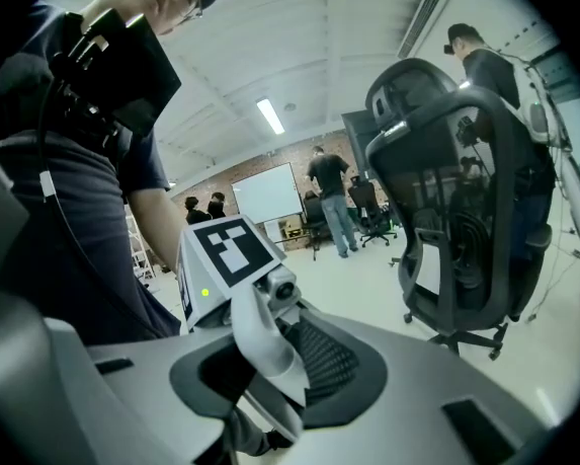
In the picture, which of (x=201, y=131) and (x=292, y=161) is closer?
(x=201, y=131)

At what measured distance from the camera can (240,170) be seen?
374.8cm

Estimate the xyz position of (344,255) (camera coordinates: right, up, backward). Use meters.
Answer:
(0.873, -0.367, -2.354)

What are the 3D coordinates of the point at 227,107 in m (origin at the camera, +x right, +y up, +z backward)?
(-0.963, 1.995, -1.927)

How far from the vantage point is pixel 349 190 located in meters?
2.46

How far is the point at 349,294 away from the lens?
145.4cm

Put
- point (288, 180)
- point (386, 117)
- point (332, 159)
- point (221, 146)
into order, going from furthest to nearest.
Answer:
1. point (221, 146)
2. point (288, 180)
3. point (332, 159)
4. point (386, 117)

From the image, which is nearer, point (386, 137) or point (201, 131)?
point (386, 137)

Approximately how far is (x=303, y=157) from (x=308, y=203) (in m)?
1.16

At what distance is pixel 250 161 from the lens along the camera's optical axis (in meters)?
3.67

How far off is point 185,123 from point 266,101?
60.00 inches

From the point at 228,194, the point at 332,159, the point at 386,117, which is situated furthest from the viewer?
the point at 228,194

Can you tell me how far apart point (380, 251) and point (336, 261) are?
2.229ft

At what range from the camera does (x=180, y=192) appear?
13.601 feet

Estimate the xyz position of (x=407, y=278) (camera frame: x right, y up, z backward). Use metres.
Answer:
(0.515, -0.194, -0.564)

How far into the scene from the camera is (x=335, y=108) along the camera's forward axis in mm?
2825

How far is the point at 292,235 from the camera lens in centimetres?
347.6

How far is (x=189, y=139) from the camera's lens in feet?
8.19

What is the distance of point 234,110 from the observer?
2154mm

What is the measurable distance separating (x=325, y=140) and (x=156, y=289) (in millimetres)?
5577

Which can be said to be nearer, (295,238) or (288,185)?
(288,185)

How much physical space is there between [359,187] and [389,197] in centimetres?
185.5

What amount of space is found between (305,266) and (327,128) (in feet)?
10.56
